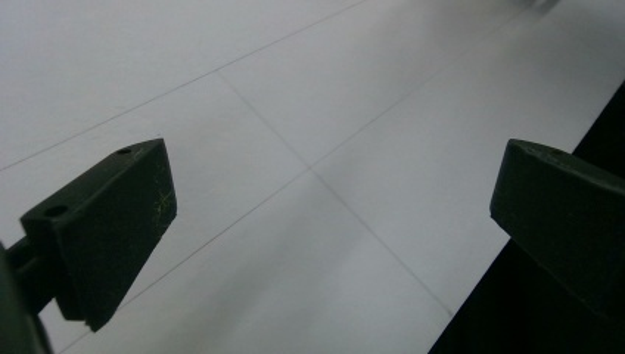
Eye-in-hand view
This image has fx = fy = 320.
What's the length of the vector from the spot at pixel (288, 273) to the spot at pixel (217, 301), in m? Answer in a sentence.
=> A string stretched from the spot at pixel (288, 273) to the spot at pixel (217, 301) would measure 0.035m.
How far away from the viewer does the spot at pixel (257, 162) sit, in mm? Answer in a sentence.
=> The z-distance from the camera to the spot at pixel (257, 162) is 183mm.
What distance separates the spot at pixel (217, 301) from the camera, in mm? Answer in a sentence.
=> From the lens, the spot at pixel (217, 301) is about 145mm away.
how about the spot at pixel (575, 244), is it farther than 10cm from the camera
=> No
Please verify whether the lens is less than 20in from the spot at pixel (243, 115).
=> Yes
